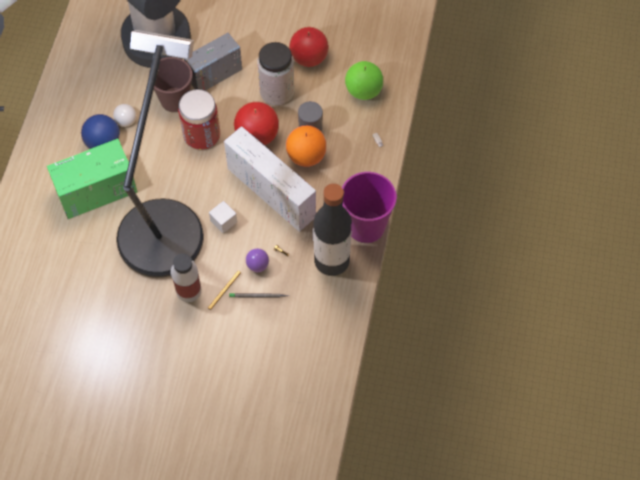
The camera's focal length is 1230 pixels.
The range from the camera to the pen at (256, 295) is 2.01 m.
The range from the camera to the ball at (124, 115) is 2.13 m.
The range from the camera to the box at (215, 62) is 2.15 m.
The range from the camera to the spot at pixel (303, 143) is 2.08 m.
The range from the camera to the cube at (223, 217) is 2.05 m.
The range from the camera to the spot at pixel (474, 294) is 2.81 m.
